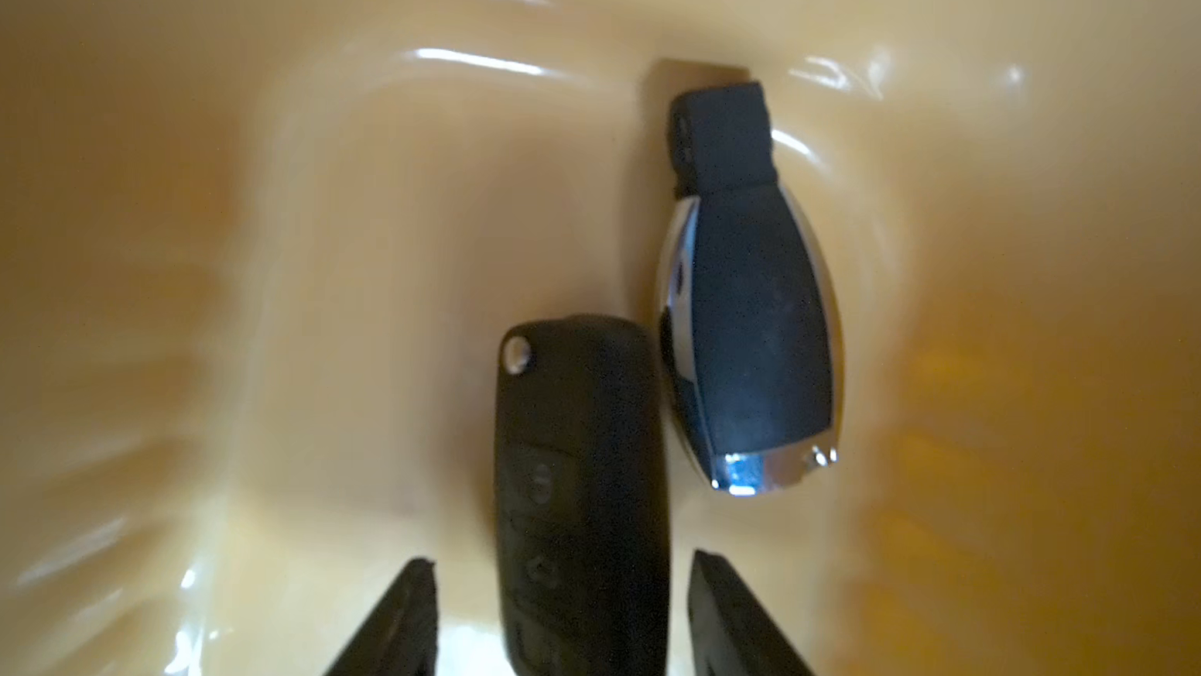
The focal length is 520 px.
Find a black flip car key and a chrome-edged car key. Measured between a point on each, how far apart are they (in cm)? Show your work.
Black flip car key: pixel (578, 499), depth ≈ 8.4 cm
Chrome-edged car key: pixel (751, 330), depth ≈ 9.9 cm
Difference across the image ≈ 4.1 cm
Depth difference = 9.9 - 8.4 = 1.5 cm
Straight-line distance = sqrt(difference across the image^2 + depth difference^2) = sqrt(4.1^2 + 1.5^2) = 4.4 cm
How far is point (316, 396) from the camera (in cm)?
10.7
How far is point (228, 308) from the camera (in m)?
0.100
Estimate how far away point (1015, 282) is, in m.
0.095
